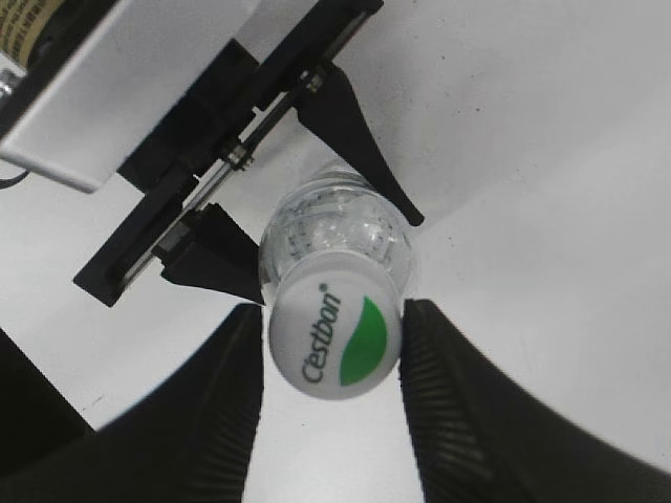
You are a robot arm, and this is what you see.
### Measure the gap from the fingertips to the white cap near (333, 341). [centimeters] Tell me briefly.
Something like 1.0cm.

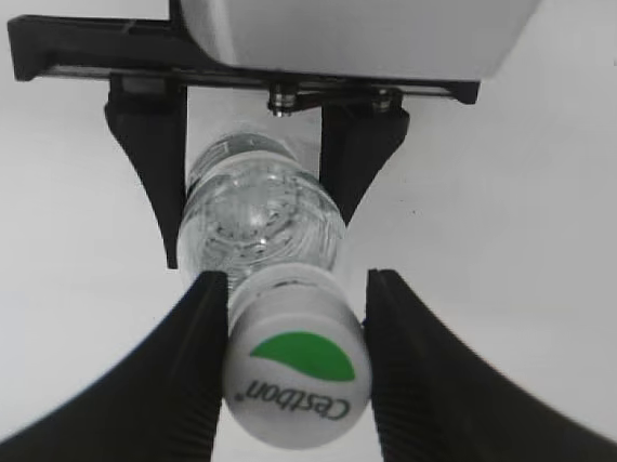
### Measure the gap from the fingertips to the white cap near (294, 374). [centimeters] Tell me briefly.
Something like 1.9cm.

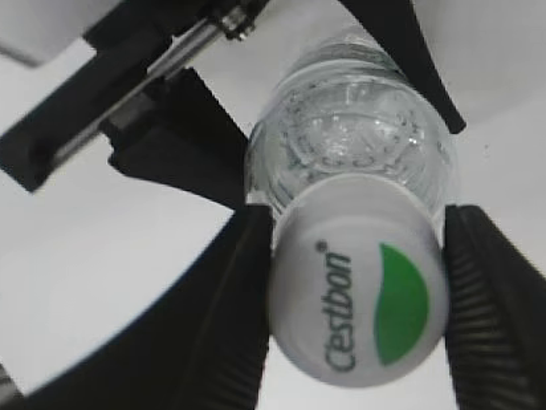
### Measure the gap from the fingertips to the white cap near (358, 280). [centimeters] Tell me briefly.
Something like 1.9cm.

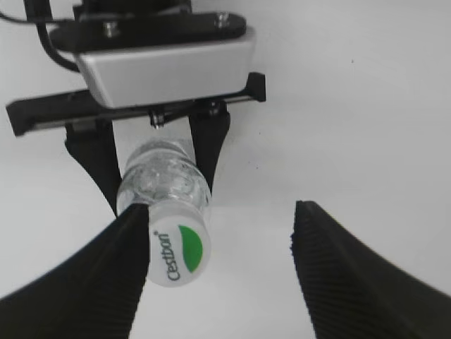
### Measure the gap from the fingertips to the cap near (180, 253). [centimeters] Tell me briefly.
Something like 3.2cm.

